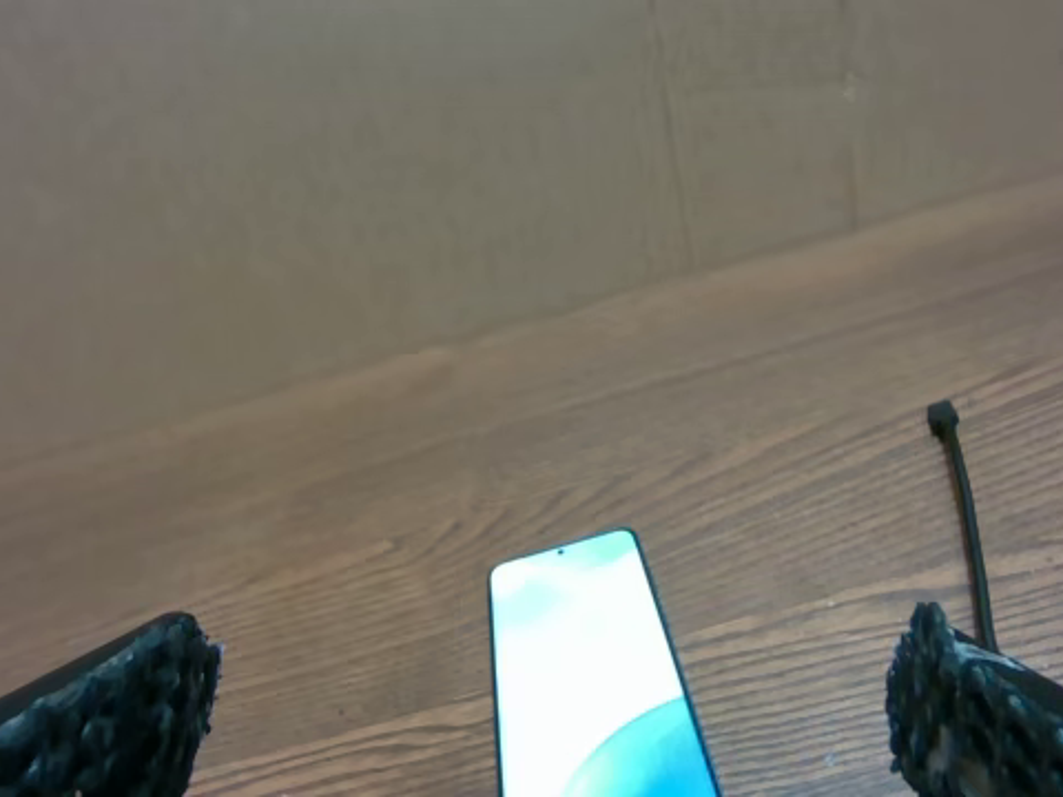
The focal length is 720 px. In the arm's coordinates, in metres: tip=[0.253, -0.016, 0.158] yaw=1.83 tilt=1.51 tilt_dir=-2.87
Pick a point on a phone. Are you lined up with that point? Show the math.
Phone: at (596, 720)
Where the gripper would land if lowered straight down: below the image
Offset right in the image ≈ -0.023 m
Offset up in the image ≈ 0.106 m
Image right, in the arm's axes = (cos(yaw), sin(yaw)) = (cos(1.83), sin(1.83)) = (-0.256, 0.967)
Image up, in the arm's axes = (-sin(yaw), cos(yaw)) = (-0.967, -0.256)
Move = offset right * image right + offset up * image up = -0.023 * (-0.256, 0.967) + 0.106 * (-0.967, -0.256) = (-0.097, -0.049) m
Target = tip + move = (0.253, -0.016) + (-0.097, -0.049) = (0.156, -0.065) m
Length of the move = sqrt((-0.097)^2 + (-0.049)^2) = 0.109 m
Lined up (within 0.02 m)? 0.109 >= 0.02, so no
